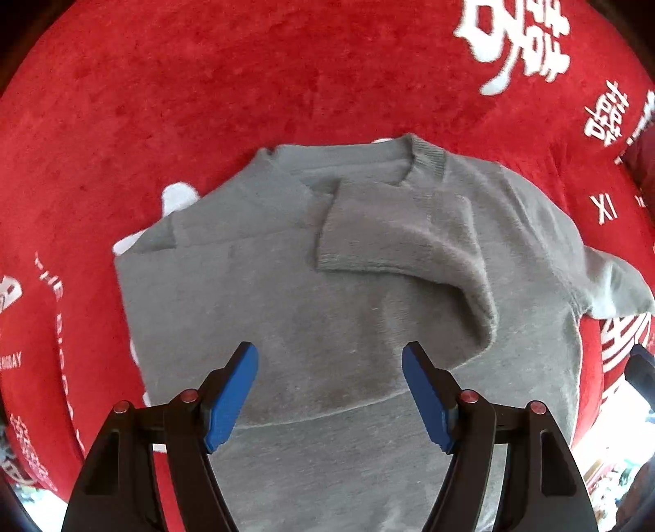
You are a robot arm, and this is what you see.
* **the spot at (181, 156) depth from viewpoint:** 0.176 m
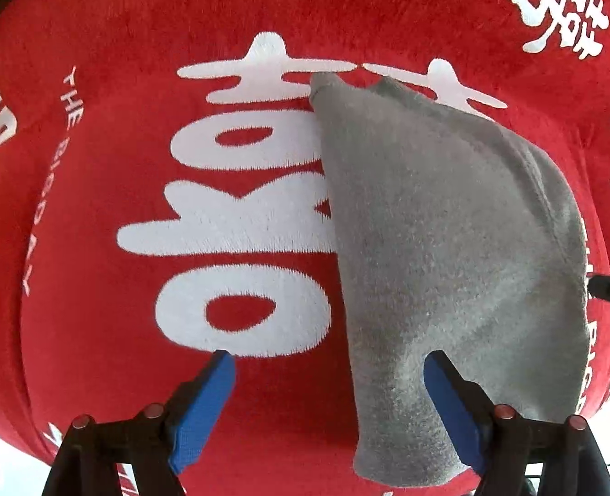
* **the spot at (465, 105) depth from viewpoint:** 0.242 m
